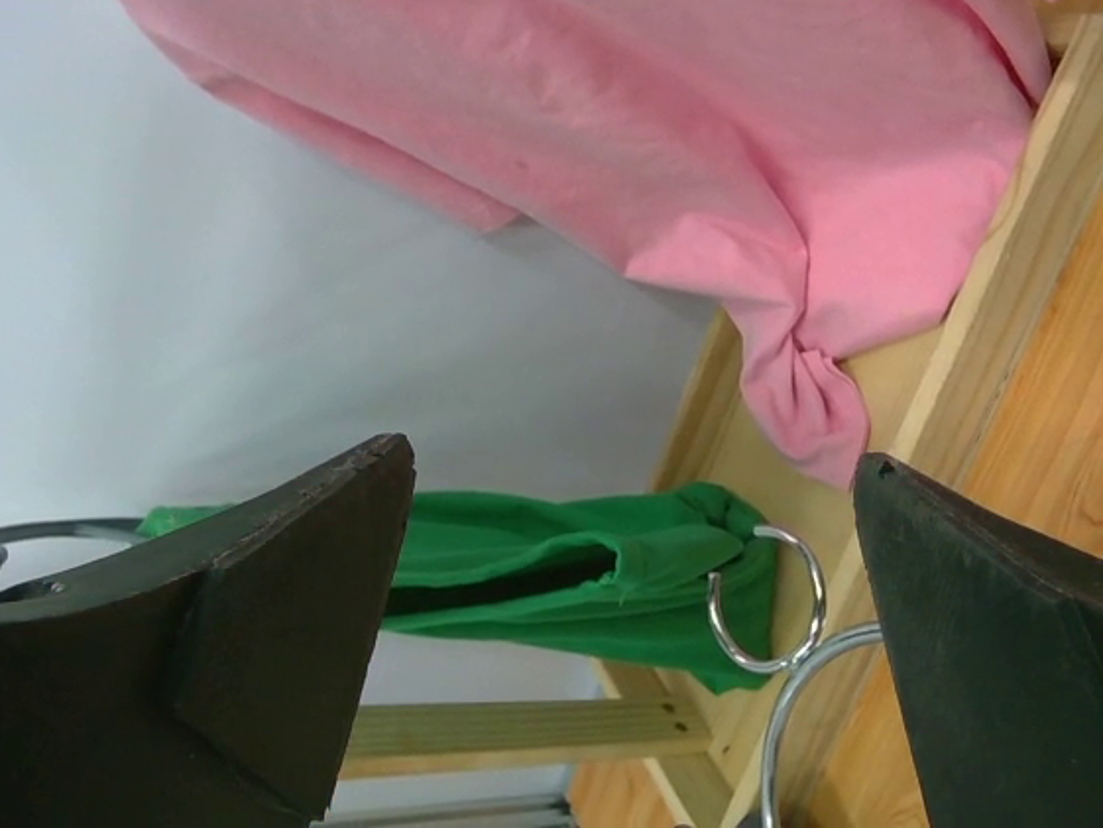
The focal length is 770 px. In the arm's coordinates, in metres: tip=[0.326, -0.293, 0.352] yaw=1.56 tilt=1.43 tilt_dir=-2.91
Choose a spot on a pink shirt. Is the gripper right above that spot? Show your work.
Pink shirt: pixel (761, 91)
Where the gripper would land: right of the picture
Gap right in the picture ~ -0.138 m
Gap up in the picture ~ 0.289 m
Picture right, in the arm's axes = (cos(yaw), sin(yaw)) = (cos(1.56), sin(1.56)) = (0.011, 1.000)
Picture up, in the arm's axes = (-sin(yaw), cos(yaw)) = (-1.000, 0.011)
Move = gap right * picture right + gap up * picture up = -0.138 * (0.011, 1.000) + 0.289 * (-1.000, 0.011) = (-0.291, -0.135) m
New position = tip + move = (0.326, -0.293) + (-0.291, -0.135) = (0.035, -0.428) m
Length of the move = sqrt((-0.291)**2 + (-0.135)**2) = 0.321 m
Lined up (within 0.02 m)? 0.321 >= 0.02, so no
